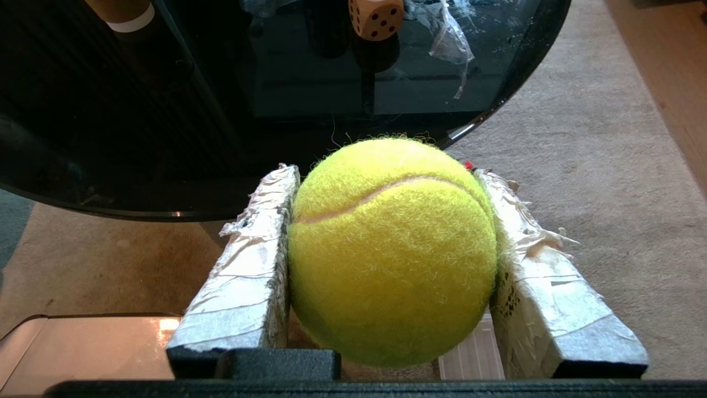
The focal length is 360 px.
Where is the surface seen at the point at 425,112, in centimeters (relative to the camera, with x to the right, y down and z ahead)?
(7.5, -9.2, 36.7)

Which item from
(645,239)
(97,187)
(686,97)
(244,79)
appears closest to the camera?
(97,187)

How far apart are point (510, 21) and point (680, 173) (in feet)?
2.265

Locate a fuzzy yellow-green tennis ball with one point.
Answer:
(392,249)

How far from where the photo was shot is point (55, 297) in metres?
0.745

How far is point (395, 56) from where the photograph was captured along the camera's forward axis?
40.5cm

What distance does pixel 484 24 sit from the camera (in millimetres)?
417

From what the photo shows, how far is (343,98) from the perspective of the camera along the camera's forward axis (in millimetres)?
382

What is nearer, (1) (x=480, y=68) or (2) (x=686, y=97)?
(1) (x=480, y=68)

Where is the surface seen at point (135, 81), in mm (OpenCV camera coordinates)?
(-249, -138, 405)

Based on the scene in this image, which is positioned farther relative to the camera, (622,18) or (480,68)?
(622,18)

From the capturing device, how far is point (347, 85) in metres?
0.390

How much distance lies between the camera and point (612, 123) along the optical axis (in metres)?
0.852

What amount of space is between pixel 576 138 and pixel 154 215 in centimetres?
88.8

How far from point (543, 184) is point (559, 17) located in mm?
449

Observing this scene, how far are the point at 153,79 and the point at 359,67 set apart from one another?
0.775ft

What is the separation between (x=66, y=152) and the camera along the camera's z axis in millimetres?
363

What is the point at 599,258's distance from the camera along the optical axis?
2.327 feet
